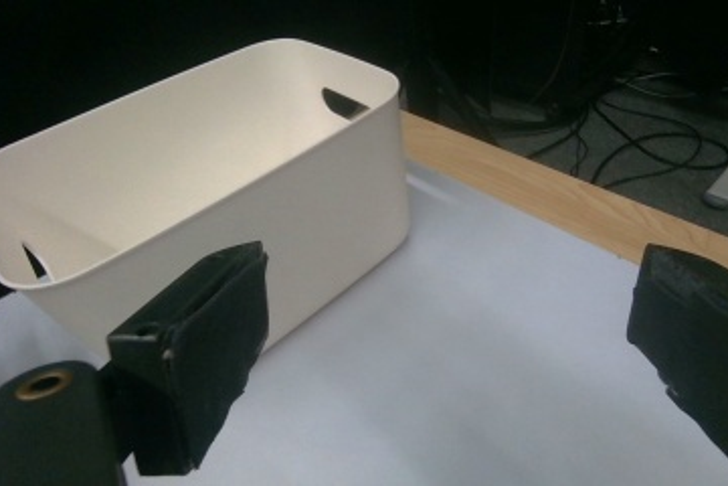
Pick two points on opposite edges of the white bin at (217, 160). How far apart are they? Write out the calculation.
Physical size ≈ 22.8 cm
Opposite edges: (20, 290), (400, 139)
Size in pixels = sqrt((400 - 20)^2 + (290 - 139)^2) = 409 px
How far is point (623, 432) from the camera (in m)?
0.27
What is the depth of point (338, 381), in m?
0.31
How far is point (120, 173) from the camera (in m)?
0.36
